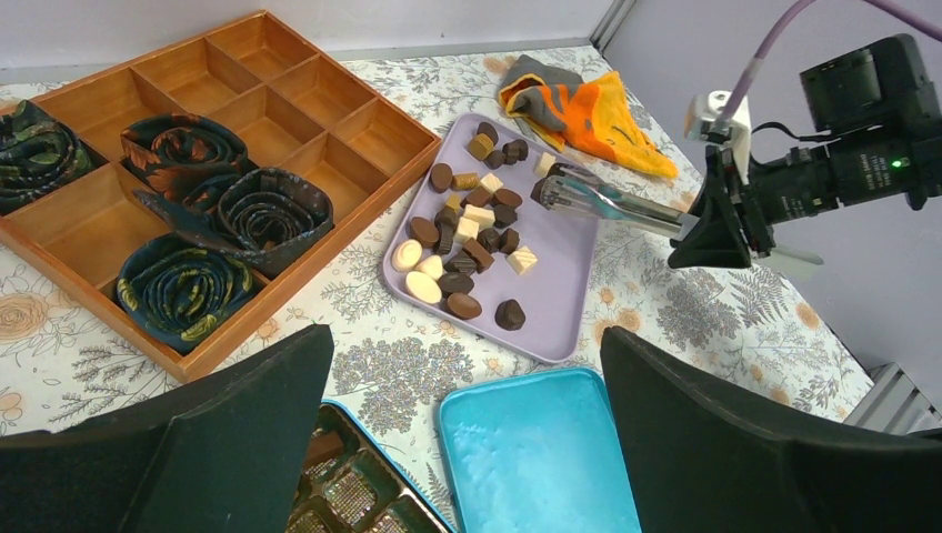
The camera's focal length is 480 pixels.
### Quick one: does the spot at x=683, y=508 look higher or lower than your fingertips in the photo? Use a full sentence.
The spot at x=683, y=508 is lower in the photo.

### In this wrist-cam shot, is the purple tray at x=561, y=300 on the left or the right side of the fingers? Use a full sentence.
Relative to the gripper, the purple tray at x=561, y=300 is on the right.

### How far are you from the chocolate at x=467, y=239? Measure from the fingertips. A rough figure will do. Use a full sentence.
The straight-line distance between the gripper tips and the chocolate at x=467, y=239 is 38 centimetres.

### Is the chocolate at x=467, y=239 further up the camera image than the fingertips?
Yes.

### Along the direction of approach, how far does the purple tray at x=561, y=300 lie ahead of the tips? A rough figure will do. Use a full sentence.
The forward offset of the purple tray at x=561, y=300 from the gripper's fingertips along the tool axis is 24 centimetres.

